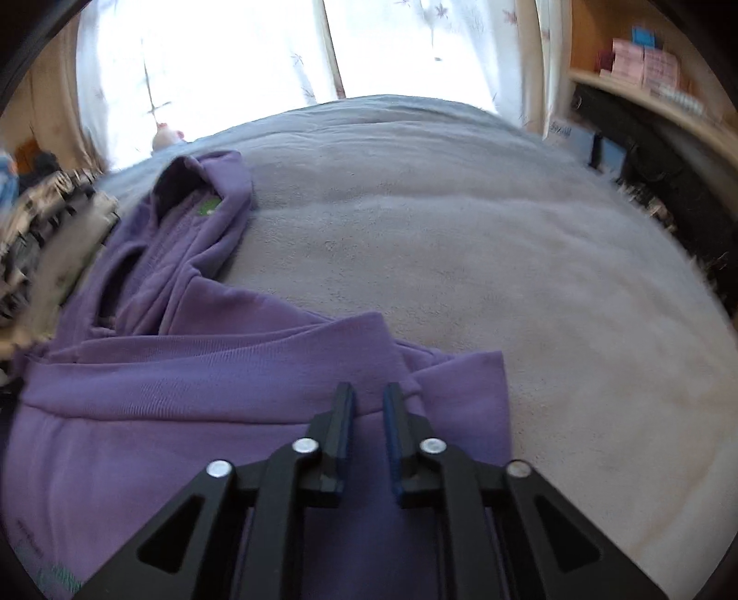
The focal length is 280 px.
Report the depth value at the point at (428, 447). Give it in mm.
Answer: 75
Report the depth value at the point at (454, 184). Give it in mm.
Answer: 295
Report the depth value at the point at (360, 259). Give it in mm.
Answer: 215
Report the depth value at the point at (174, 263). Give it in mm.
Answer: 181
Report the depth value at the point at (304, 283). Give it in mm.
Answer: 200
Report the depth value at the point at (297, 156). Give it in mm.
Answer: 370
